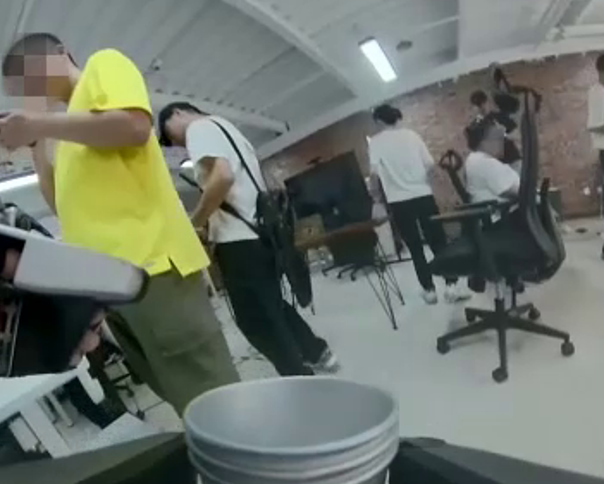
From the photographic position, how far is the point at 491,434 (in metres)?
0.610

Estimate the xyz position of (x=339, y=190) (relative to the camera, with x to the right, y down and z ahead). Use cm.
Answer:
(55.8, -77.3, 392.9)

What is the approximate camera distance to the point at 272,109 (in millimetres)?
4192

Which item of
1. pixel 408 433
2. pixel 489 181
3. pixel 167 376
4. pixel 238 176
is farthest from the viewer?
pixel 489 181

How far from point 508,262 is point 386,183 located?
1209 mm

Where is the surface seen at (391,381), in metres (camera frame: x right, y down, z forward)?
(0.452, 0.661, 1.106)

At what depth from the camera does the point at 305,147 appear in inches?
195.35

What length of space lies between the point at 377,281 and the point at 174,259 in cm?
269.2

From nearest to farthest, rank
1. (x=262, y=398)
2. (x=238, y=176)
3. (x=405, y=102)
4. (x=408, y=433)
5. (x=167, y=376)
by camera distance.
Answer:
(x=262, y=398) < (x=167, y=376) < (x=408, y=433) < (x=238, y=176) < (x=405, y=102)

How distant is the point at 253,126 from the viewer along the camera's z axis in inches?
175.64

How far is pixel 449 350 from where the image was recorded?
1.191 m

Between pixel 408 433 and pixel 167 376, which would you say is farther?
pixel 408 433

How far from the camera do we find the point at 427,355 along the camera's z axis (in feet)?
3.991

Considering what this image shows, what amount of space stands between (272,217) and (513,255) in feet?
3.213

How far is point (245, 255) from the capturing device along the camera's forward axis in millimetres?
1051

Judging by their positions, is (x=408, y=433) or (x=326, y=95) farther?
(x=326, y=95)

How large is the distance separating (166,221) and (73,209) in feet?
0.773

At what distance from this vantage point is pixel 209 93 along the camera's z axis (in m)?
3.213

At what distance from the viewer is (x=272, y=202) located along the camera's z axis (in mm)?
1084

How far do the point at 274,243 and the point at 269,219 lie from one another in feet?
0.328

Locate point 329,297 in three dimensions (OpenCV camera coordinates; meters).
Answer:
(0.322, 0.625, 2.930)

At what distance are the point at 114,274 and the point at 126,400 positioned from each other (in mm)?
2455

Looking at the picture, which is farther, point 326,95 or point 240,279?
point 326,95
